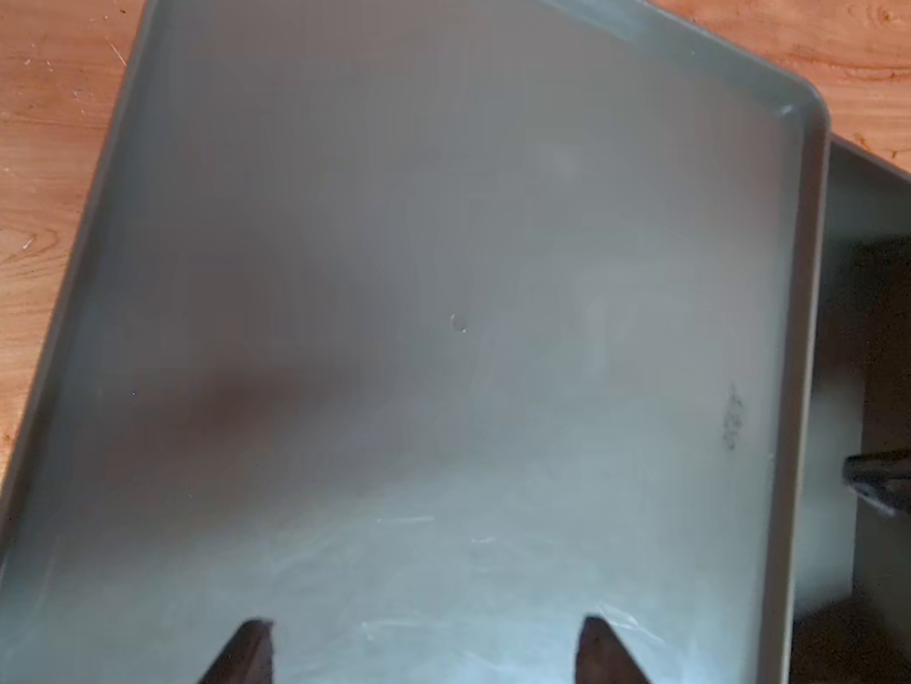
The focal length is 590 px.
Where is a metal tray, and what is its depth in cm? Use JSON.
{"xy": [415, 407], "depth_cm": 14.7}
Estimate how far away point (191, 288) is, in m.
0.133
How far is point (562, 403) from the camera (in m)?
0.158
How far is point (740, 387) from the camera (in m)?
0.176
